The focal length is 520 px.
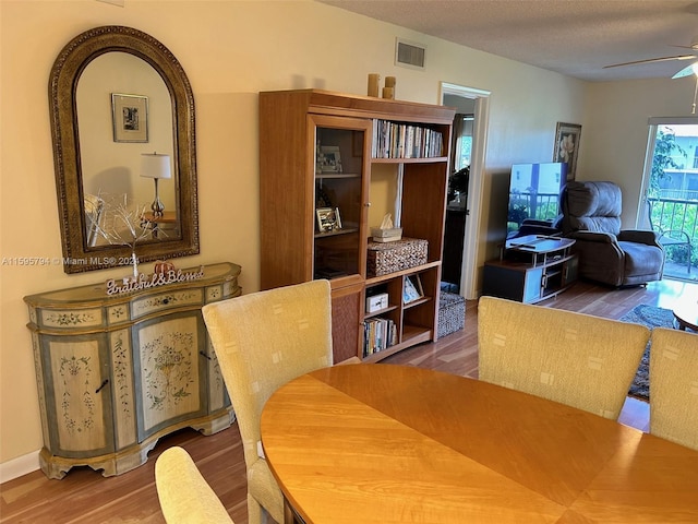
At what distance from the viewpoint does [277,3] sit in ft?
9.50

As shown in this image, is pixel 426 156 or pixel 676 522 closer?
pixel 676 522

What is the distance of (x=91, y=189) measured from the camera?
230 centimetres

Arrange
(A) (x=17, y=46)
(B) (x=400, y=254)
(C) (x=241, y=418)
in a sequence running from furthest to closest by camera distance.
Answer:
1. (B) (x=400, y=254)
2. (A) (x=17, y=46)
3. (C) (x=241, y=418)

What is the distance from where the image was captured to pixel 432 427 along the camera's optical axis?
1400 mm

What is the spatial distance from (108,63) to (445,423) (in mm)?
2055

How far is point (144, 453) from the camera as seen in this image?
2408 millimetres

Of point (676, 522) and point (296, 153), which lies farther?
point (296, 153)

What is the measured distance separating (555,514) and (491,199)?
4.39m

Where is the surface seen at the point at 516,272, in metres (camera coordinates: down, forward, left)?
(0.10, 4.94, -1.59)

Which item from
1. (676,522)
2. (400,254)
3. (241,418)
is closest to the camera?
(676,522)

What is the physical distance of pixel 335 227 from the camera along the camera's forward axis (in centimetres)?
308

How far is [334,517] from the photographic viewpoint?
1.04 meters

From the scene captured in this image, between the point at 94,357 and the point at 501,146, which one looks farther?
the point at 501,146

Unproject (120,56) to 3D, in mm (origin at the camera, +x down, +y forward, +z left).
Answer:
(-920, 2324, 1023)

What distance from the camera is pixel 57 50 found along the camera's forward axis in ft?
7.02

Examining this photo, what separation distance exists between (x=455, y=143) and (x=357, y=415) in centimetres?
441

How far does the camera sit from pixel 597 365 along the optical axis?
1646mm

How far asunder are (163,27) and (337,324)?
182 centimetres

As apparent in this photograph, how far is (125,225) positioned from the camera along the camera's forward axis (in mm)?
2453

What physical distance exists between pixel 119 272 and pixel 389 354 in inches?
76.4

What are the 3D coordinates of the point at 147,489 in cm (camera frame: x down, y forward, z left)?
(98, 225, 87)

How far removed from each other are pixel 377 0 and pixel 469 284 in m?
2.95
